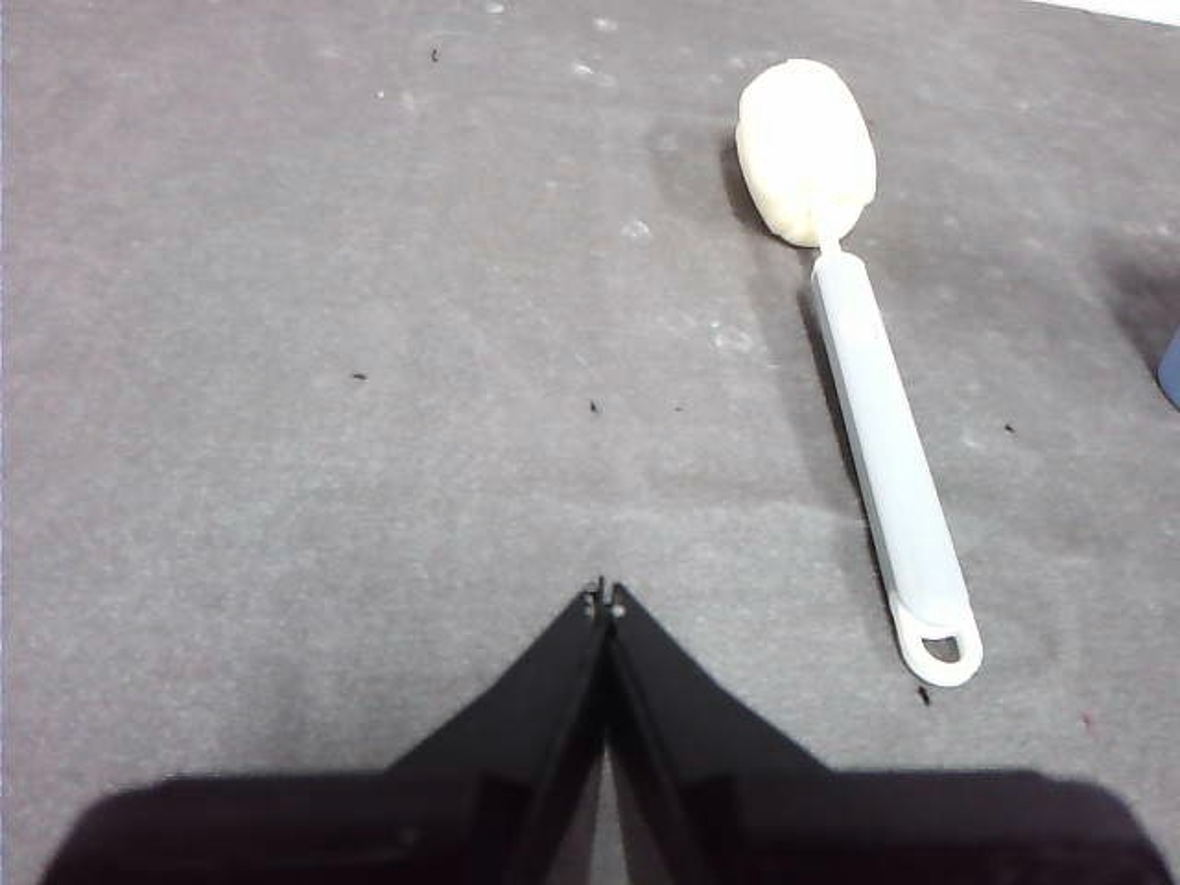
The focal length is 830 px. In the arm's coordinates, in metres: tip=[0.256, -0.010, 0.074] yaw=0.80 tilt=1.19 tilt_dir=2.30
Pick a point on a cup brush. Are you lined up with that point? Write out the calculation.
Cup brush: at (884, 426)
Spot straight below the gripper: (553, 800)
Offset right in the picture: about 0.094 m
Offset up in the picture: about 0.112 m
Picture right, in the arm's axes = (cos(yaw), sin(yaw)) = (cos(0.80), sin(0.80)) = (0.697, 0.717)
Picture up, in the arm's axes = (-sin(yaw), cos(yaw)) = (-0.717, 0.697)
Move = offset right * picture right + offset up * picture up = 0.094 * (0.697, 0.717) + 0.112 * (-0.717, 0.697) = (-0.015, 0.145) m
New position = tip + move = (0.256, -0.010) + (-0.015, 0.145) = (0.241, 0.135) m
Distance to move = sqrt((-0.015)^2 + 0.145^2) = 0.146 m
Lined up (within 0.02 m)? 0.146 >= 0.02, so no
